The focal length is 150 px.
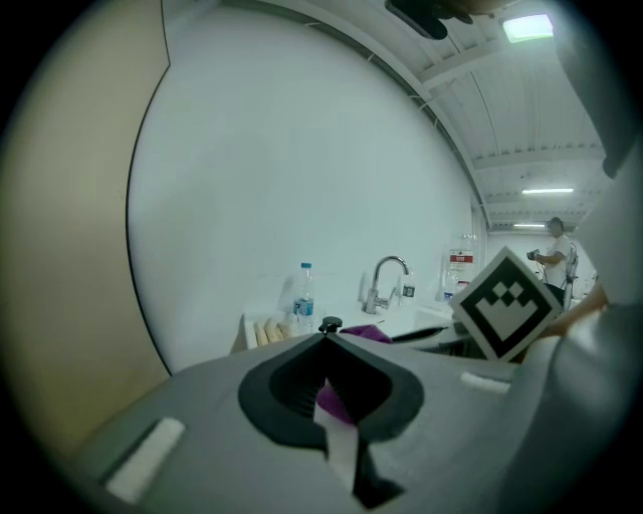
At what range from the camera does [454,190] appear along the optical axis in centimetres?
148.7

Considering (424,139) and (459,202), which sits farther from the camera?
(459,202)

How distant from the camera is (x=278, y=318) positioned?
0.471 m

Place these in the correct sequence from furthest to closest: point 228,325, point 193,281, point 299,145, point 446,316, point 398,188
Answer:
point 398,188
point 446,316
point 299,145
point 228,325
point 193,281

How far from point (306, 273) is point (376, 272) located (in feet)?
1.077

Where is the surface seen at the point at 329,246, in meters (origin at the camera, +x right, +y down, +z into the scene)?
(0.024, -0.039, 0.583)

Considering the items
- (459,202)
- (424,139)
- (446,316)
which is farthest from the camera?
(459,202)

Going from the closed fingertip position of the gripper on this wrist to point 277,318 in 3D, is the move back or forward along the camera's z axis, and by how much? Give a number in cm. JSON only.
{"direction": "forward", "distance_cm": 35.9}

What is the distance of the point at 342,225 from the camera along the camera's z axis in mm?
609

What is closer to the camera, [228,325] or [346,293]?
[228,325]

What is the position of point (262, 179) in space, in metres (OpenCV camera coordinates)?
(-0.197, -0.254, 0.446)

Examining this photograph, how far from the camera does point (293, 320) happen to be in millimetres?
451

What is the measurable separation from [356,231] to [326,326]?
1.584 ft

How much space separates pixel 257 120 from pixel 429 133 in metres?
1.775

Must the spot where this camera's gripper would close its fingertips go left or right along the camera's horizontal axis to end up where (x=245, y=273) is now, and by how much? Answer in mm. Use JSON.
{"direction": "left", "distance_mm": 247}

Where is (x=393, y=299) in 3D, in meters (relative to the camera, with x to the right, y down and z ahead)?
(0.404, 0.249, 0.806)

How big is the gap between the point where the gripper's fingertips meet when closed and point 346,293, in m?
0.544

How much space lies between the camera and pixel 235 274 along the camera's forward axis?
42.4 centimetres

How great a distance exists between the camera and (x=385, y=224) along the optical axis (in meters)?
0.748

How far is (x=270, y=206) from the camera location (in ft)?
1.531

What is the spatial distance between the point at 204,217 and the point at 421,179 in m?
1.344

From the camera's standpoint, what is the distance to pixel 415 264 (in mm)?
931

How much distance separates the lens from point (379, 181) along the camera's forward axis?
718 mm

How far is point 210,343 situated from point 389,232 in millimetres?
909

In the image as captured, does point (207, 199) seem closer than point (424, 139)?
Yes

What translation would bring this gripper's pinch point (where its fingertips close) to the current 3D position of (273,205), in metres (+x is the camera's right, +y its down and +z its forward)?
(-0.169, -0.222, 0.361)

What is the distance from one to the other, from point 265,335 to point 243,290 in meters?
0.163
